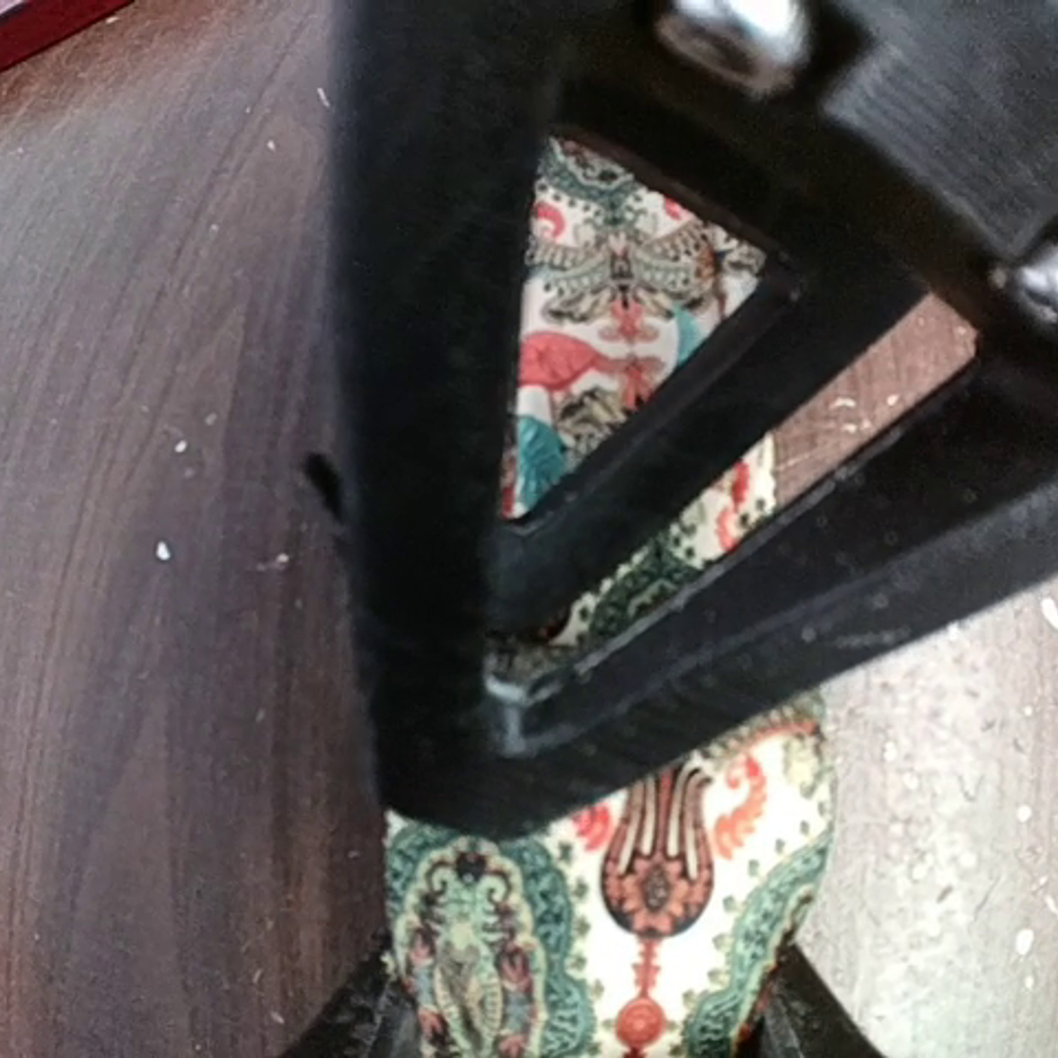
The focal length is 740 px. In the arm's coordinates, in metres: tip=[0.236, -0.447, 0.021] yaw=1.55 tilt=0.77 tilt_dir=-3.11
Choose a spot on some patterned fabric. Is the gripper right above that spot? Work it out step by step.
Patterned fabric: at (622, 931)
Where the gripper would land: (583, 929)
Error right in the image ≈ 0.006 m
Error up in the image ≈ 0.004 m
Image right, in the arm's axes = (cos(yaw), sin(yaw)) = (cos(1.55), sin(1.55)) = (0.021, 1.000)
Image up, in the arm's axes = (-sin(yaw), cos(yaw)) = (-1.000, 0.021)
Move = error right * image right + error up * image up = 0.006 * (0.021, 1.000) + 0.004 * (-1.000, 0.021) = (-0.004, 0.006) m
Target = tip + move = (0.236, -0.447) + (-0.004, 0.006) = (0.232, -0.441) m
Length of the move = sqrt((-0.004)^2 + 0.006^2) = 0.007 m
Lined up (within 0.02 m)? 0.007 < 0.02, so yes
